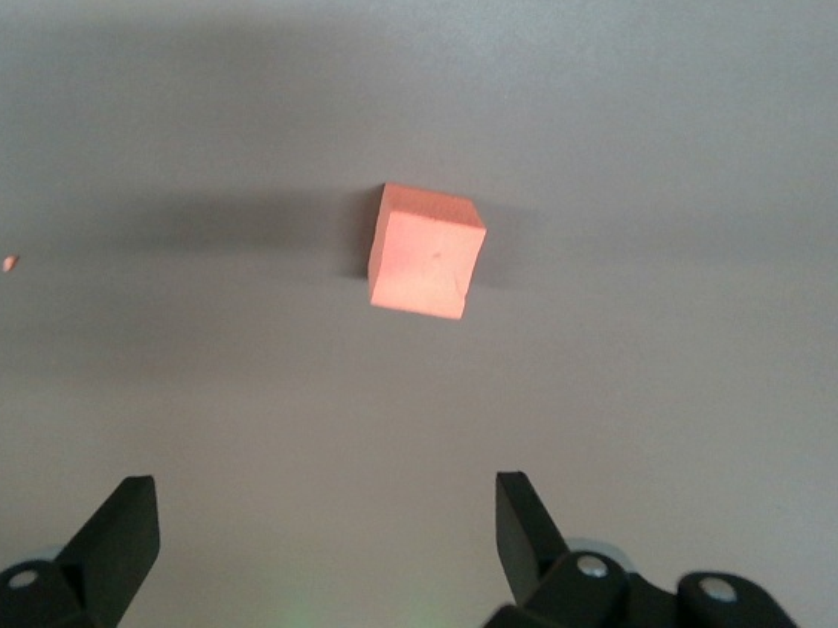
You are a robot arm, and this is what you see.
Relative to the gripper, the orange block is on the right.
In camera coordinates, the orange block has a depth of 350 millimetres.
